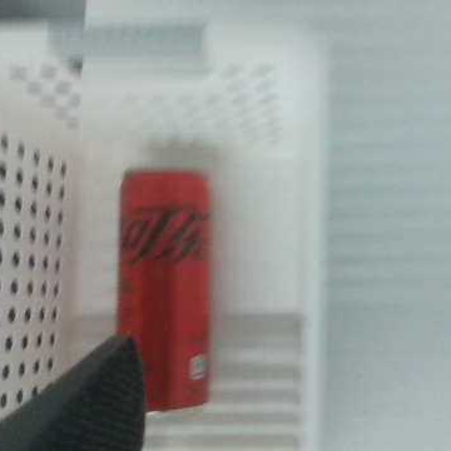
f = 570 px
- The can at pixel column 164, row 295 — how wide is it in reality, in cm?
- About 4.9 cm.
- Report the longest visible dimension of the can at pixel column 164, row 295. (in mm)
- About 126 mm.
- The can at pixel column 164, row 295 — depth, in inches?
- The depth is 11.8 in.
